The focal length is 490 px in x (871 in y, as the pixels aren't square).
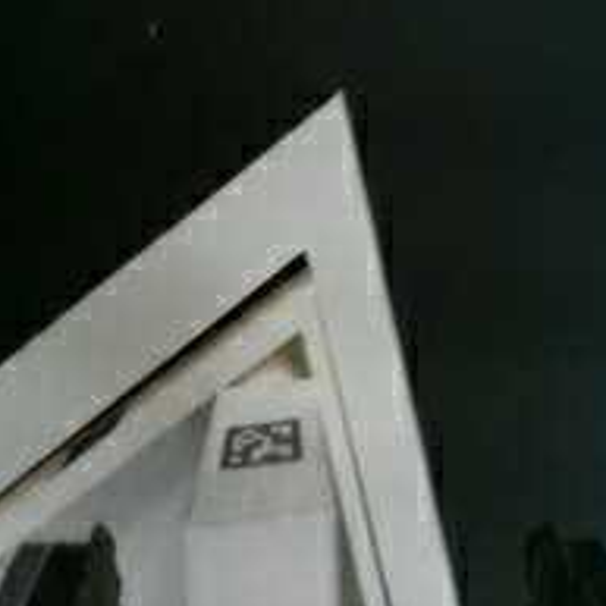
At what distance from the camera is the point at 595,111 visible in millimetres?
180

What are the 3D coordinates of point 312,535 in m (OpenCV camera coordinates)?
(0.002, 0.025, 0.094)

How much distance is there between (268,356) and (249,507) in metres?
0.065

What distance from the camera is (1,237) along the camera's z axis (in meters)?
0.176

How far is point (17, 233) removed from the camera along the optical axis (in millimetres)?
176

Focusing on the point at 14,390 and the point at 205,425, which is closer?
the point at 14,390

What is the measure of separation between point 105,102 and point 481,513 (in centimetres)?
16.3

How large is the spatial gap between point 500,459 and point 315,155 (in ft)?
0.334

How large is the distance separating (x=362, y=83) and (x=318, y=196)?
40mm

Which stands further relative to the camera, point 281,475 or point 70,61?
point 70,61

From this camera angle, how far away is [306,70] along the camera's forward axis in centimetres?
17.5

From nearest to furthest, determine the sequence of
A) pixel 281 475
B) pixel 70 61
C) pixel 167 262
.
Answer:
pixel 281 475
pixel 167 262
pixel 70 61

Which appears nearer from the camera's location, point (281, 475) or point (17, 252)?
point (281, 475)

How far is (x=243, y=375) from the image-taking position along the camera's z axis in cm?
15.9

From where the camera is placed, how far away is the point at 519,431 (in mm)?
190

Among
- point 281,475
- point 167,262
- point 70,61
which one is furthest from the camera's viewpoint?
point 70,61

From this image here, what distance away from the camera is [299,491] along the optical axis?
0.102 meters

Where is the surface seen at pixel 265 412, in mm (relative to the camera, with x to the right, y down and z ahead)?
(-11, 18, 140)

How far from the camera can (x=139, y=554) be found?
0.186 metres

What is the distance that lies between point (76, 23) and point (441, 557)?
159 millimetres

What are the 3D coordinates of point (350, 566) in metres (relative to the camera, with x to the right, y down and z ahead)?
(0.018, 0.057, 0.190)

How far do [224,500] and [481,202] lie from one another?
122mm

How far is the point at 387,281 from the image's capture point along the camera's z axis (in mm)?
183
